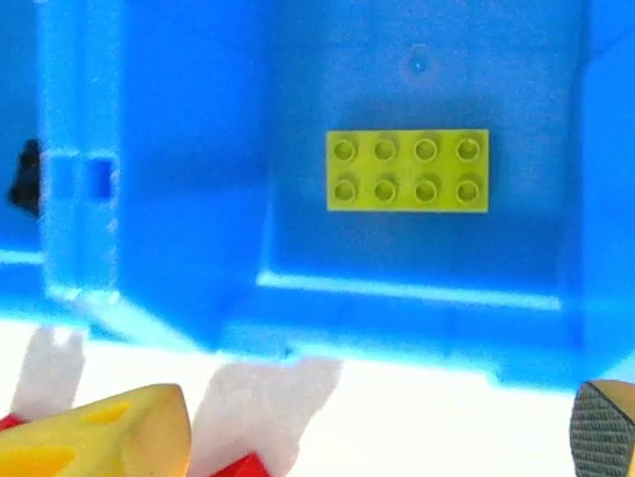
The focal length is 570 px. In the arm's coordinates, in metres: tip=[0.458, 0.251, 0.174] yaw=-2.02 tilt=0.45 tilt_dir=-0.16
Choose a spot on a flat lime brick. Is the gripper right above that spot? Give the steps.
Flat lime brick: at (408, 170)
Spot straight below the gripper: (428, 272)
Error right in the image ≈ -0.007 m
Error up in the image ≈ 0.043 m
Image right, in the arm's axes = (cos(yaw), sin(yaw)) = (cos(-2.02), sin(-2.02)) = (-0.434, -0.901)
Image up, in the arm's axes = (-sin(yaw), cos(yaw)) = (0.901, -0.434)
Move = error right * image right + error up * image up = -0.007 * (-0.434, -0.901) + 0.043 * (0.901, -0.434) = (0.042, -0.012) m
New position = tip + move = (0.458, 0.251) + (0.042, -0.012) = (0.500, 0.239) m
Length of the move = sqrt(0.042^2 + (-0.012)^2) = 0.044 m
Lined up (within 0.02 m)? 0.044 >= 0.02, so no
